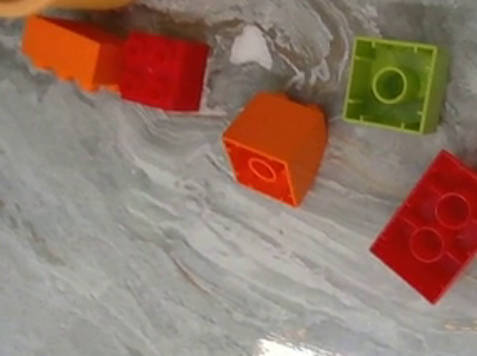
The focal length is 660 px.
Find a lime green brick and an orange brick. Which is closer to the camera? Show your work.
Lime green brick: pixel (395, 82), depth ~ 24.3 cm
Orange brick: pixel (72, 47), depth ~ 29.2 cm
Comparison: 24.3 < 29.2
Closer to the camera: lime green brick
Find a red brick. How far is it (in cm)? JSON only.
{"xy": [161, 71], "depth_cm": 28.7}
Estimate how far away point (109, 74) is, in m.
0.294
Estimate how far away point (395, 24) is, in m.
0.256
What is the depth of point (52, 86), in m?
0.344
